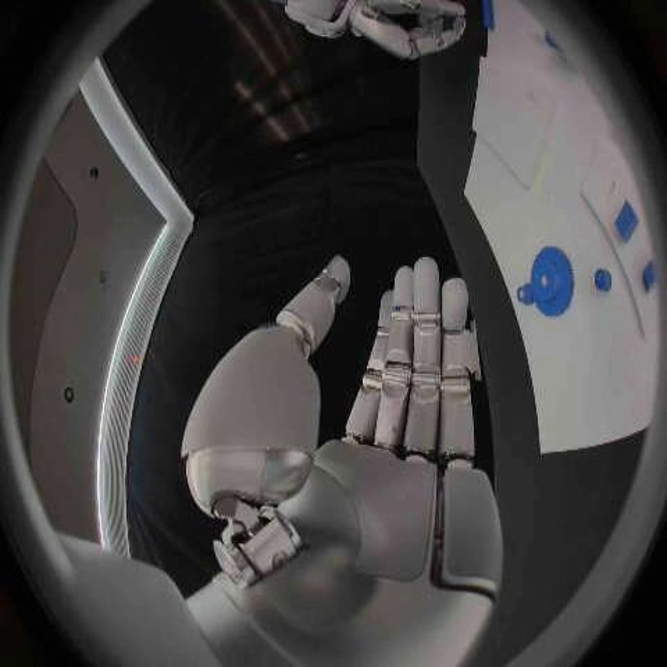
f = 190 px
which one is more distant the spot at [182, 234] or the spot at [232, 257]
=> Looks like the spot at [182, 234].
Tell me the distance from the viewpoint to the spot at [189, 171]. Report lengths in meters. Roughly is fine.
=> Depth: 1.19 meters.
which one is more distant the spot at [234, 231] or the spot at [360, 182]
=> The spot at [234, 231] lies farther out.
